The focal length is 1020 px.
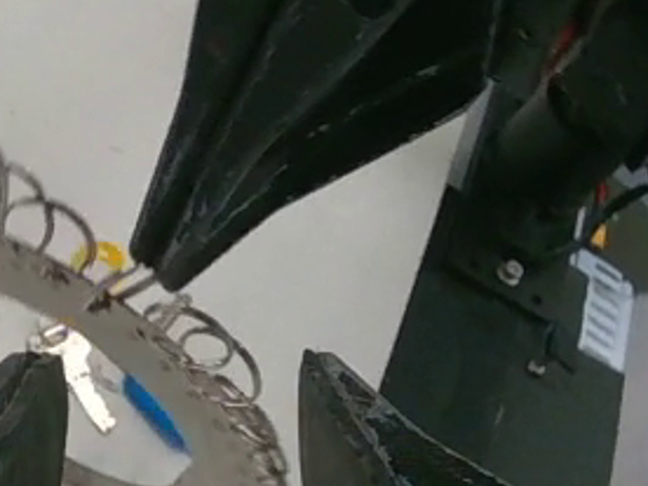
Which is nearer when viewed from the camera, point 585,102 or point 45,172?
point 45,172

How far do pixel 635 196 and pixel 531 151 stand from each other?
72mm

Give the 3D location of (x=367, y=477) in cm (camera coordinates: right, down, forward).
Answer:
(0.4, 2.2, 9.6)

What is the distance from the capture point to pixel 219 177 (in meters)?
0.184

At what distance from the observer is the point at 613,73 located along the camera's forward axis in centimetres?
51.7

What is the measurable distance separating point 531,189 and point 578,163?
32 mm

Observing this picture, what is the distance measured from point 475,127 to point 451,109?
0.419 meters

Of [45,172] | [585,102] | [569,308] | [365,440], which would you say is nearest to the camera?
[365,440]

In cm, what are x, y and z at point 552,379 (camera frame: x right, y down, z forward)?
(11.5, 7.1, 54.8)

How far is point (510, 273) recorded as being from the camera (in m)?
0.561

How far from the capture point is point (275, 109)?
6.86 inches

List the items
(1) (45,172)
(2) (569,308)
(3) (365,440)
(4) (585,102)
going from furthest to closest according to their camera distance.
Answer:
(2) (569,308), (4) (585,102), (1) (45,172), (3) (365,440)

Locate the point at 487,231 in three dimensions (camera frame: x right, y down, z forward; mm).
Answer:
(86, -5, 575)

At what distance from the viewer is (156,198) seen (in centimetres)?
19.0

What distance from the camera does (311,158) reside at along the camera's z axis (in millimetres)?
202

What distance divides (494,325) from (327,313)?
99 mm

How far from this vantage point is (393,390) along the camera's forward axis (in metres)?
0.496

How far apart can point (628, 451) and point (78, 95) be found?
33.6cm

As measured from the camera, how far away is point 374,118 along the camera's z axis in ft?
0.672

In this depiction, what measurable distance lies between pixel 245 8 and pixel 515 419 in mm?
391

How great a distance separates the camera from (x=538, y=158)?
22.78 inches

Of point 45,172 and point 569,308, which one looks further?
point 569,308
